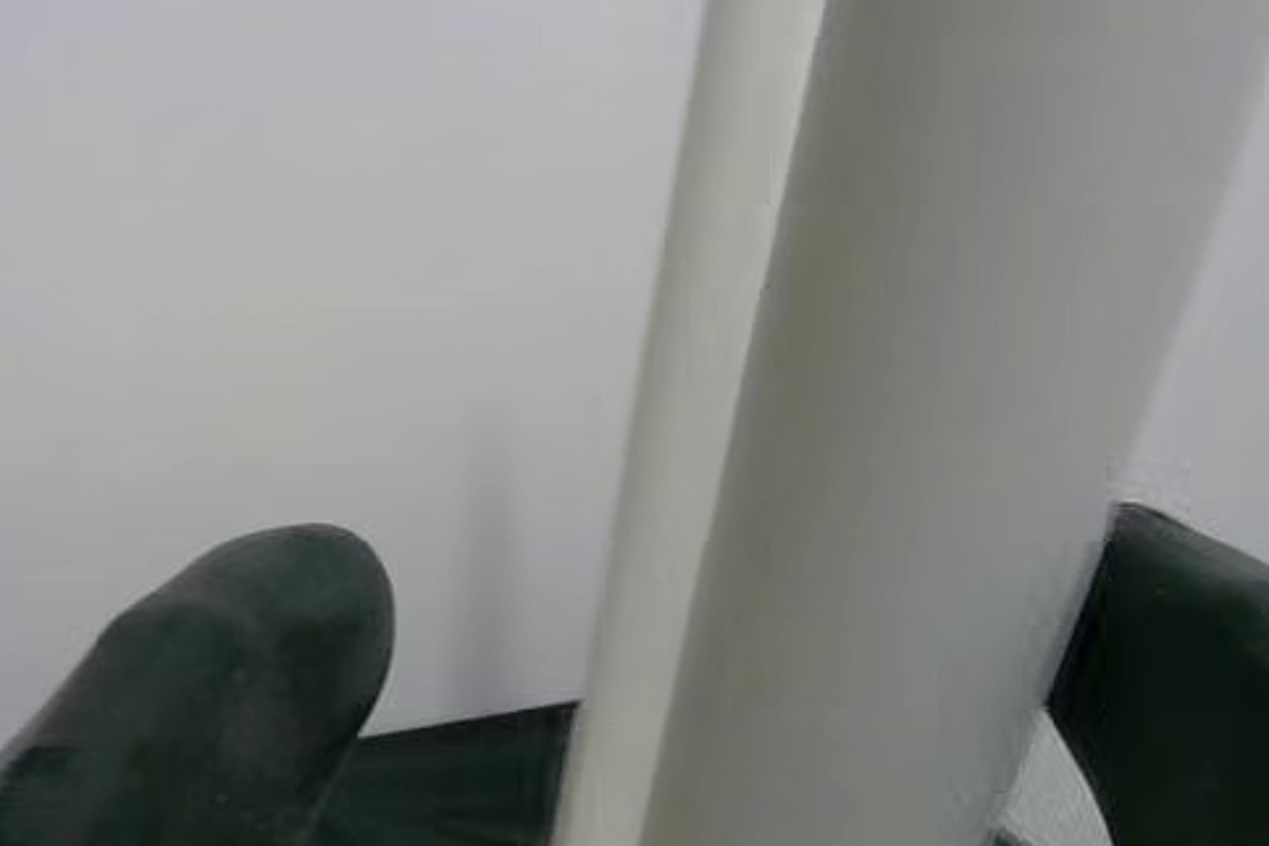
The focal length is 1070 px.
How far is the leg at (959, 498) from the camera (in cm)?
7.8
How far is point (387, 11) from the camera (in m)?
0.442
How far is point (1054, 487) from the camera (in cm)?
7.4
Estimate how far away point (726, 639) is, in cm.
8.2
